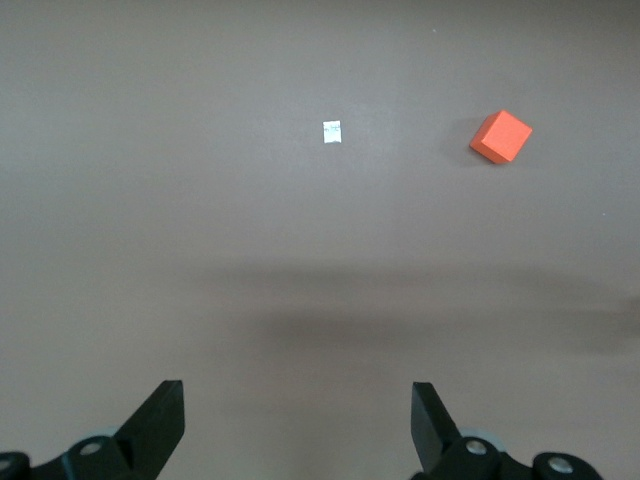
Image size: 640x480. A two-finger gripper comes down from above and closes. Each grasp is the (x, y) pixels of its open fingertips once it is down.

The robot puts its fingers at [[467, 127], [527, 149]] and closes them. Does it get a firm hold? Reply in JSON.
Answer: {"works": true}

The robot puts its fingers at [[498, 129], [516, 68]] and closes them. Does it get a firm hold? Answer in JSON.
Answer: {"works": false, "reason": "finger_hits_object"}

